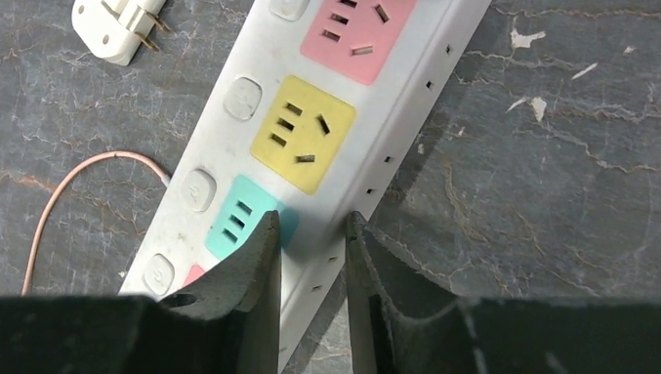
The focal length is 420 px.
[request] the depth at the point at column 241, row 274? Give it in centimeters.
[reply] 9.0
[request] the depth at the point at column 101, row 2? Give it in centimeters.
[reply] 23.5
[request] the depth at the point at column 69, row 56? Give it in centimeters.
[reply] 27.4
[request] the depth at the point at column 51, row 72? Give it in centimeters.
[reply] 28.3
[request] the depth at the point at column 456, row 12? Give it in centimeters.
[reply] 12.8
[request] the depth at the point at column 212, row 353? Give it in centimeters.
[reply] 5.1
